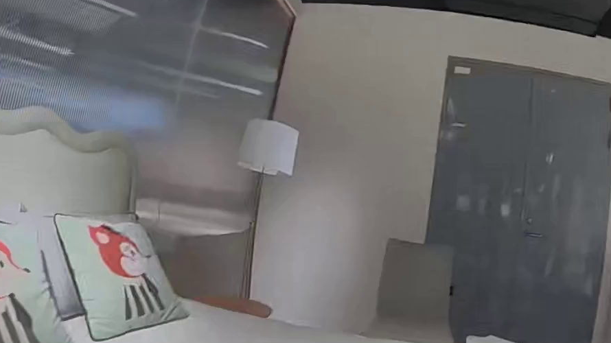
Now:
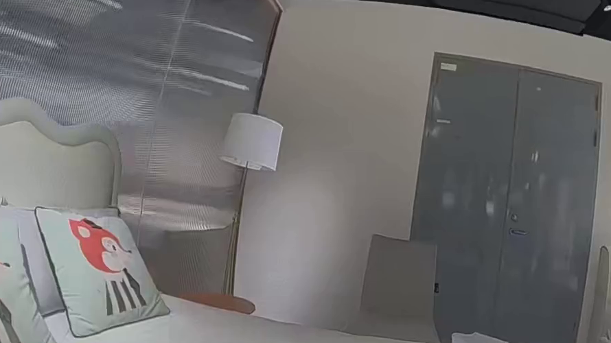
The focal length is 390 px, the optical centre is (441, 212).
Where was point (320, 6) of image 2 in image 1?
[334, 12]
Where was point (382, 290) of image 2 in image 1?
[397, 293]
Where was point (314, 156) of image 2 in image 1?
[329, 161]
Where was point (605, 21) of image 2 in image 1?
out of view
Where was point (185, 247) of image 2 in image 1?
[202, 251]
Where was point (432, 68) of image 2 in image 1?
[445, 72]
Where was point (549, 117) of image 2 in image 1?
[563, 119]
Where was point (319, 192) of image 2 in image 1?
[335, 196]
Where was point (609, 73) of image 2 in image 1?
out of view
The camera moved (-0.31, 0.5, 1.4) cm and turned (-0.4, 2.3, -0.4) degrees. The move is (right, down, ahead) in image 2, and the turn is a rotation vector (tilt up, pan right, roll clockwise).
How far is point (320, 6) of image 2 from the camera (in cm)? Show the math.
In image 1: (334, 12)
Lens distortion: too large to triangulate
Depth by eye ~ 298.3 cm
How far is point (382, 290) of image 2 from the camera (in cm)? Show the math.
In image 1: (397, 293)
Lens distortion: small
Corrected for the turn = (397, 293) rotated by (0.4, -2.3, 0.4) degrees = (381, 290)
Parallax in x = 381 - 382 = -1 px, too small to triangulate
Depth by eye ~ 202.6 cm
